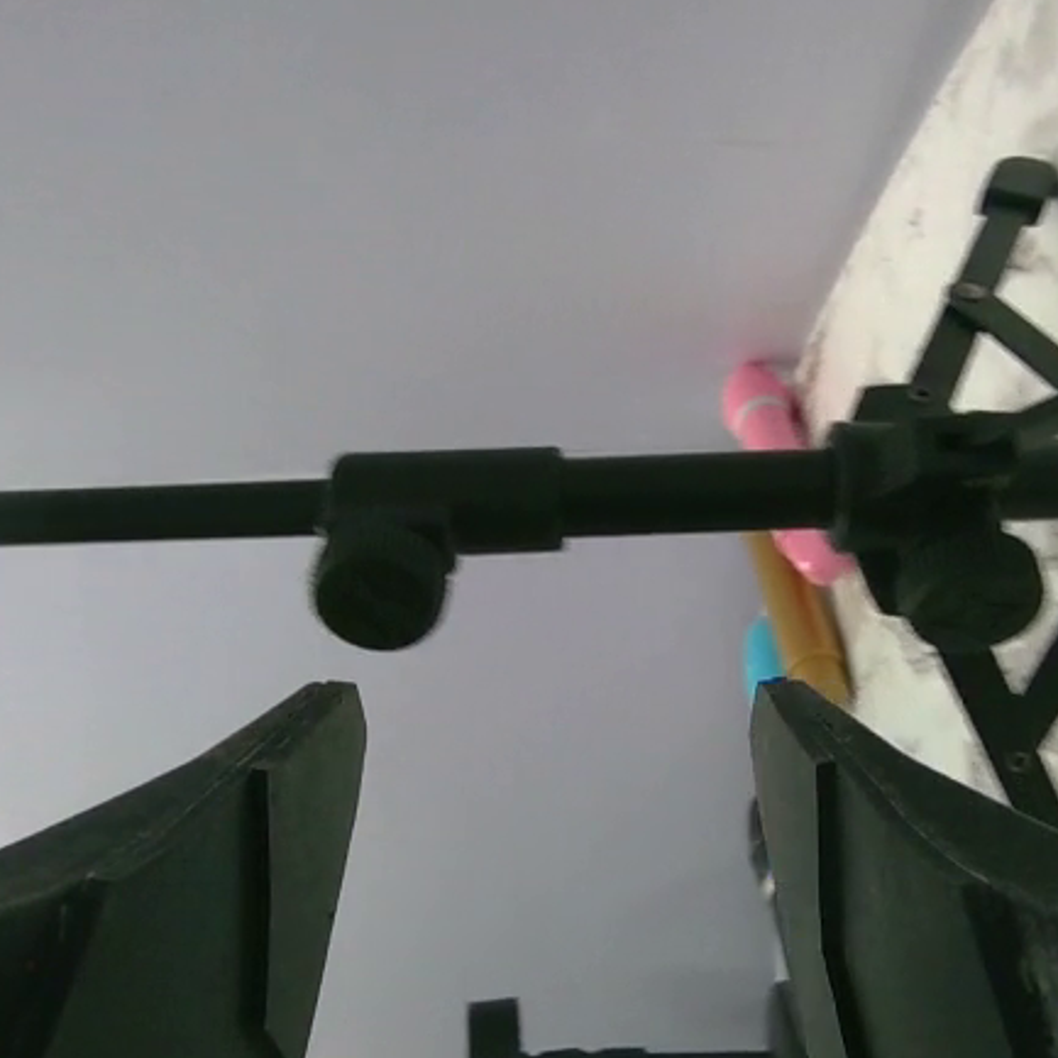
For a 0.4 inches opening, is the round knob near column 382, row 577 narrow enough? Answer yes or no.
no
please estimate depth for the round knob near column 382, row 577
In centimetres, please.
I'd say 15 centimetres.
